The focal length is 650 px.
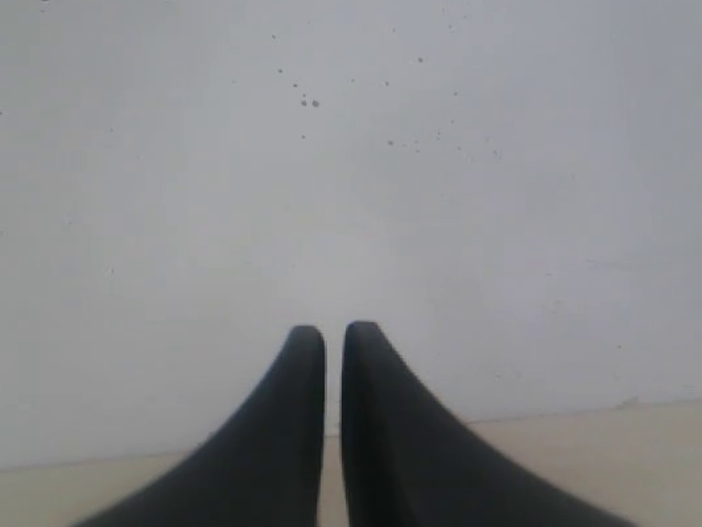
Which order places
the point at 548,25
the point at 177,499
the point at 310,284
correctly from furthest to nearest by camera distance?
the point at 310,284 > the point at 548,25 > the point at 177,499

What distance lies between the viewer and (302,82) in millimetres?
530

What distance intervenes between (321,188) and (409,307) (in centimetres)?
14.1

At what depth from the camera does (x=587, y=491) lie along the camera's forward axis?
55.0 cm

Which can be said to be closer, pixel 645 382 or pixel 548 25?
pixel 548 25

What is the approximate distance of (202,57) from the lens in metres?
0.52

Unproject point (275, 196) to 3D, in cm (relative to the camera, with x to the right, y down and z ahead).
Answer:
(-6.6, -5.9, 56.1)

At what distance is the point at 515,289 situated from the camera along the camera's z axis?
2.004ft

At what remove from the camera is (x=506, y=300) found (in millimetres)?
614

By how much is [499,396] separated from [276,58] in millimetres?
381

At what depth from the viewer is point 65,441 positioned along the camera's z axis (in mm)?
626

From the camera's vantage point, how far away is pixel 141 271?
1.883 feet

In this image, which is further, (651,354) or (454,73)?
(651,354)

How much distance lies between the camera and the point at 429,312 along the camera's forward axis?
61.2cm

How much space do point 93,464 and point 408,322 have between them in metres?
0.33

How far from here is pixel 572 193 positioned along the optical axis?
0.58 m

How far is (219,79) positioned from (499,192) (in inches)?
10.24

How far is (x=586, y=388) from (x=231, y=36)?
18.35 inches

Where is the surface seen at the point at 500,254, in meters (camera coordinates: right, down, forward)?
(0.136, -0.009, 0.598)

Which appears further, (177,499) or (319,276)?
(319,276)

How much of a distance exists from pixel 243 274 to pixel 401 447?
0.52m

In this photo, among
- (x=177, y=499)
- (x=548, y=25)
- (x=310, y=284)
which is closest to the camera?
(x=177, y=499)

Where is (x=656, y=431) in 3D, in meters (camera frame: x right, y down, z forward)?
(0.280, 0.153, 0.621)
